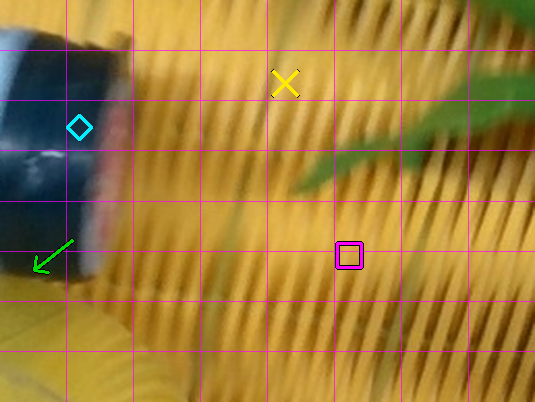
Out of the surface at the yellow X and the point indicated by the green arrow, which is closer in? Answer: the point indicated by the green arrow
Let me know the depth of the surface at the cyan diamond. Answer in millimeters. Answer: roughly 136mm
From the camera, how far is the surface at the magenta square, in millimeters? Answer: roughly 190mm
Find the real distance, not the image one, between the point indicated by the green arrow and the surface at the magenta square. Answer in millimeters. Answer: roughly 76mm
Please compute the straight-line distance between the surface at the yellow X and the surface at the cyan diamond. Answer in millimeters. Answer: roughly 62mm
